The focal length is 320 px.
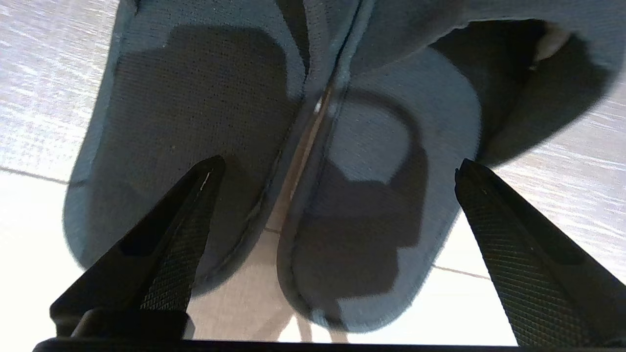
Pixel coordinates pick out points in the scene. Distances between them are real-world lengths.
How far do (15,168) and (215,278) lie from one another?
3.74 inches

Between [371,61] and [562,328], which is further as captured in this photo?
[371,61]

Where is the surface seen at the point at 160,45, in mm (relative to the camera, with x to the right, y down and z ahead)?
(-67, -58, 138)

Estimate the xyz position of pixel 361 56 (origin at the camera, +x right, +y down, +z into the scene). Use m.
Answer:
(0.021, -0.056, 0.148)

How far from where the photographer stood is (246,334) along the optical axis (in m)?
0.16

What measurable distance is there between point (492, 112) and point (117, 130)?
0.18 meters

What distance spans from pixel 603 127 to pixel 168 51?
233 millimetres

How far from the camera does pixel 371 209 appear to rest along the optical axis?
157mm

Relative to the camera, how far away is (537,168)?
17.6cm

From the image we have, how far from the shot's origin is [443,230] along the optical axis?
0.546 ft

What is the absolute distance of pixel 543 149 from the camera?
175 millimetres

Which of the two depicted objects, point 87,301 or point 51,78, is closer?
point 87,301

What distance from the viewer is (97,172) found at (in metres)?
0.14

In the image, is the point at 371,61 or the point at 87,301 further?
the point at 371,61

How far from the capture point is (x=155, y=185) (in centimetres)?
13.3

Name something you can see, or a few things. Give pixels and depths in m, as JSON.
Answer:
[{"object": "slippers", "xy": [371, 195], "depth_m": 0.157}]

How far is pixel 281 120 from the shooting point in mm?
148

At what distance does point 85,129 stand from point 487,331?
226mm
